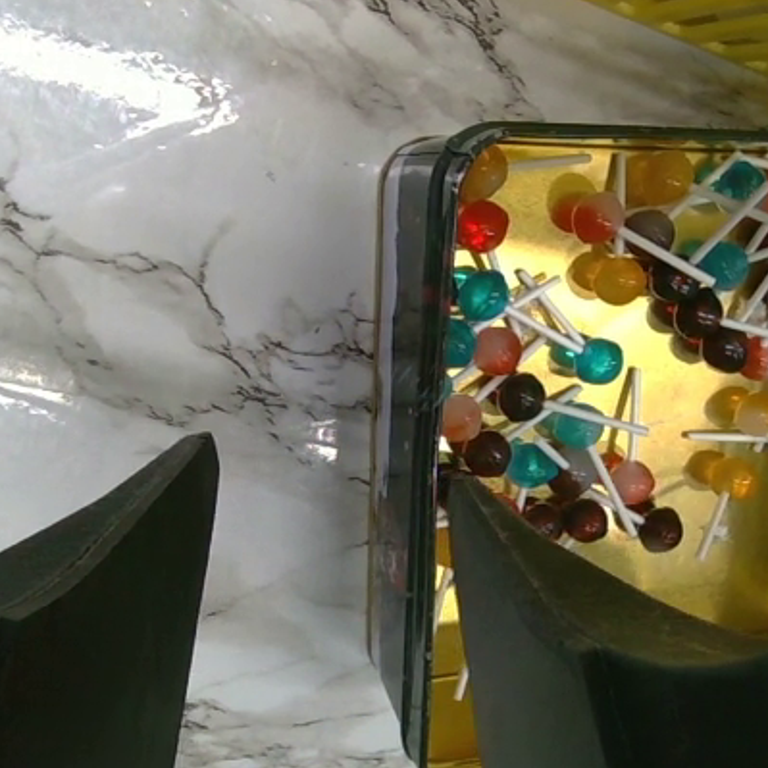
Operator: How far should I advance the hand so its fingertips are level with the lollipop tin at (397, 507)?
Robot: Approx. 2.6 cm.
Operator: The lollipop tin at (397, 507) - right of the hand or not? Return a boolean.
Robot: True
